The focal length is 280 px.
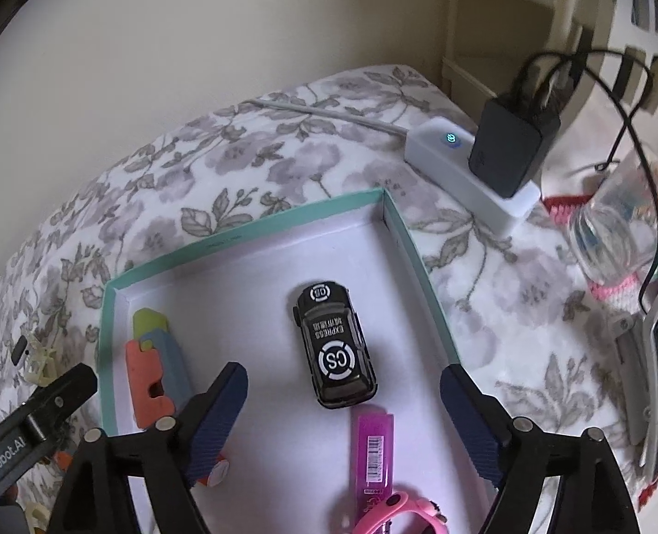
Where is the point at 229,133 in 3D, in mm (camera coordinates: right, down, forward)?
(-116, -156, 291)

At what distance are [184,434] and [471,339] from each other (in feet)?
0.522

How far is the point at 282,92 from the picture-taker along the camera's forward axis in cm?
32.3

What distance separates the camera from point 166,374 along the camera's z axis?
0.141 metres

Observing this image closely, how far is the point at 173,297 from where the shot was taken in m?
0.195

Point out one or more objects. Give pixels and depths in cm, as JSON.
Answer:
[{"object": "box", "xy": [243, 235], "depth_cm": 18.7}]

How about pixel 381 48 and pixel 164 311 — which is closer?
pixel 164 311

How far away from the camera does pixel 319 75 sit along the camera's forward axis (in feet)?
1.119

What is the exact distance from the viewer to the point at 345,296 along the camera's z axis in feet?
0.521

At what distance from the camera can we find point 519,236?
0.184 m

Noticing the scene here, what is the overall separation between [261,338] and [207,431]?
10.3 centimetres

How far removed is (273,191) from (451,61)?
0.364 metres

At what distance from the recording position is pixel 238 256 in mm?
199

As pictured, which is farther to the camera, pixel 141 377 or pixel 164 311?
pixel 164 311

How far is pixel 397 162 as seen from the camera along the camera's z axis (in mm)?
232

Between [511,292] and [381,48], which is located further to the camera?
[381,48]

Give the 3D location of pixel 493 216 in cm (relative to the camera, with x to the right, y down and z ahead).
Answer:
(11.9, -3.9, 18.1)

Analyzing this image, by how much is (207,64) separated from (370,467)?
1.474 ft
